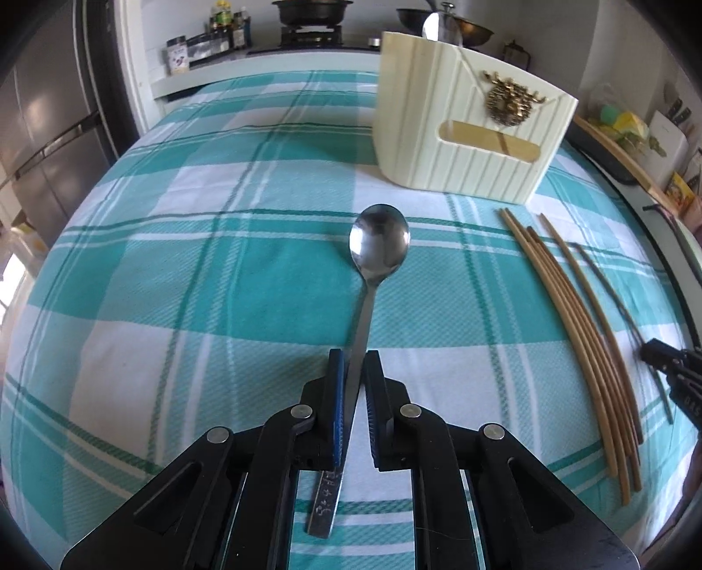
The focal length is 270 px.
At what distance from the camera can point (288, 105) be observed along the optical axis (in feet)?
1.044

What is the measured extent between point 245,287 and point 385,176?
145 mm

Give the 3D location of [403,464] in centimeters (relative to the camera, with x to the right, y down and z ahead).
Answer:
(1.6, 5.1, 6.6)

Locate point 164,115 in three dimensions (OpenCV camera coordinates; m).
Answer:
(-0.489, -0.462, 0.479)

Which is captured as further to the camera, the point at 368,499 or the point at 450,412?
the point at 450,412

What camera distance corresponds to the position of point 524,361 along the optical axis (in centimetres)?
12.7

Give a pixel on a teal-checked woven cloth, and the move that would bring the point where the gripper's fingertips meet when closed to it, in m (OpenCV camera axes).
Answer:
(184, 272), offset (-0.103, -0.046, 0.018)

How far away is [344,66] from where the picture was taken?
0.452 meters

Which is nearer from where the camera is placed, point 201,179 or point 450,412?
point 450,412

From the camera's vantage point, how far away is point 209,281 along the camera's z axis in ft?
0.477

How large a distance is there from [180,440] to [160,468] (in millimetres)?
20

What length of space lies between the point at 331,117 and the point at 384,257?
0.806ft

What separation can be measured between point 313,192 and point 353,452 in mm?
175

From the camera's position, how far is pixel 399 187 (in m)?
0.207

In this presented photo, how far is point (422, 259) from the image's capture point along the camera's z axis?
0.164 m

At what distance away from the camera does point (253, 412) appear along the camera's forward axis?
0.108 m

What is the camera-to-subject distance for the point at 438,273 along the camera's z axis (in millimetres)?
159

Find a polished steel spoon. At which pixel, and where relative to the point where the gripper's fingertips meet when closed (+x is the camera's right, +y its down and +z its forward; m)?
(377, 246), offset (0.017, -0.060, 0.022)

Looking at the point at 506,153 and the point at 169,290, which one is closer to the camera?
the point at 169,290
